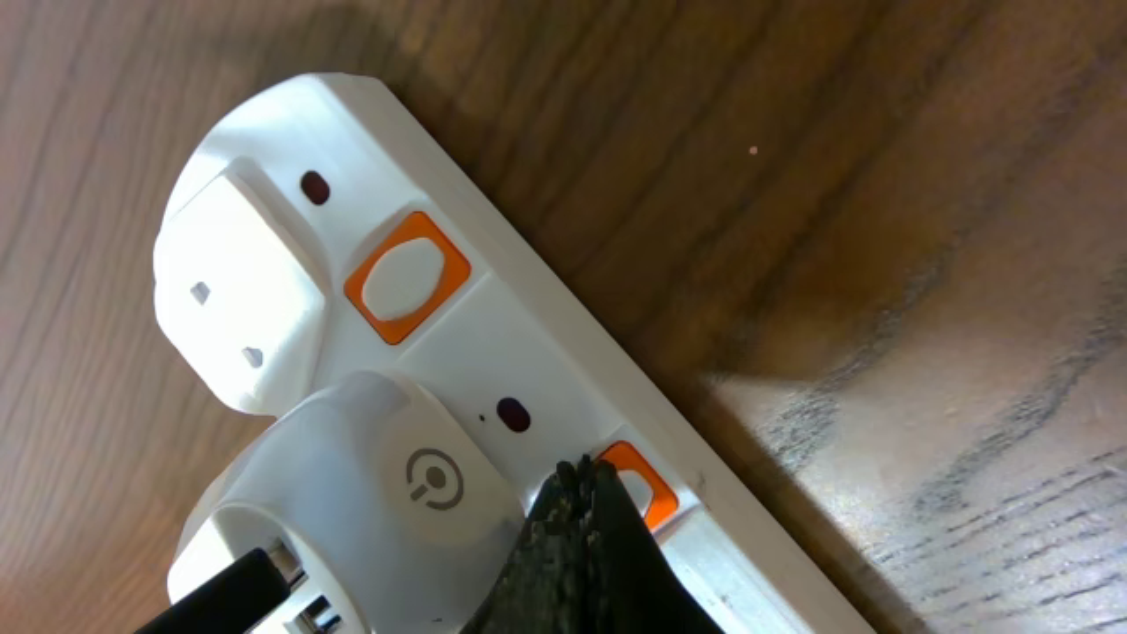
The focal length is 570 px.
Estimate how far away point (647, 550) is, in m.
0.068
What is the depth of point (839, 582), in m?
0.109
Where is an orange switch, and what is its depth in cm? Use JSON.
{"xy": [412, 272], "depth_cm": 10.2}
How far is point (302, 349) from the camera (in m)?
0.112
